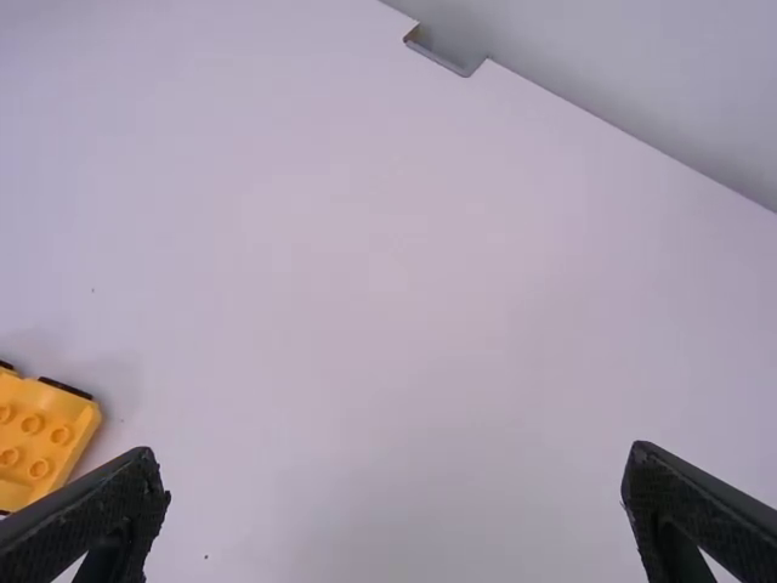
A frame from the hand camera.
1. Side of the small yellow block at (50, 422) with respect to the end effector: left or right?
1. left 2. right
1.
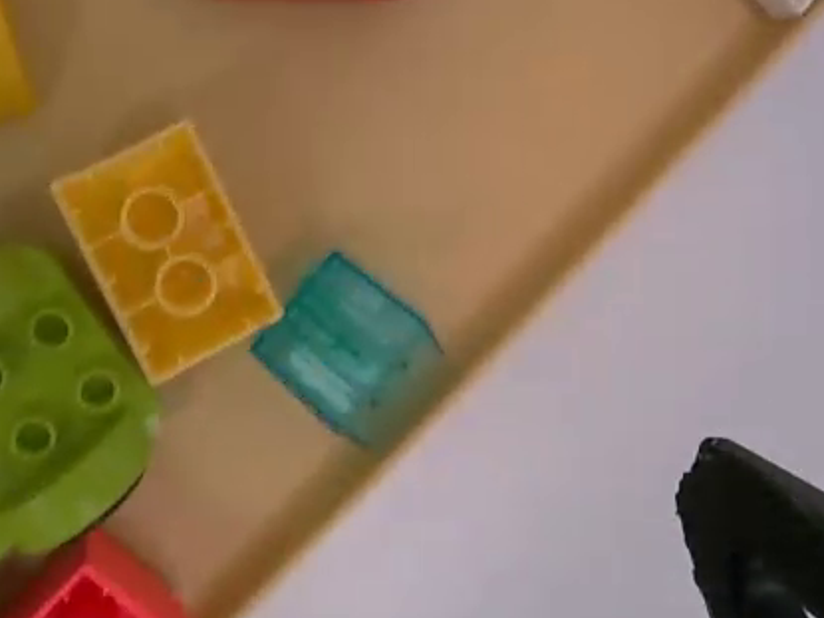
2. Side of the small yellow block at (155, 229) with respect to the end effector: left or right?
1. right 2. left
2.
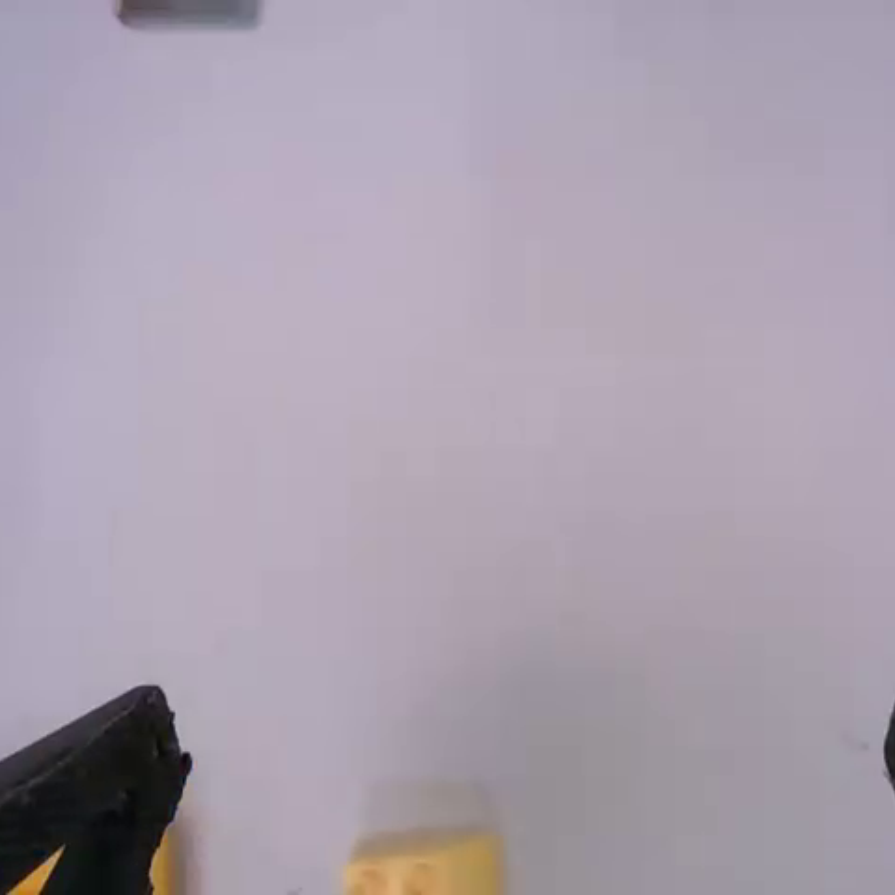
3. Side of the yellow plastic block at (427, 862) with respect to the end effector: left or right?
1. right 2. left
2.
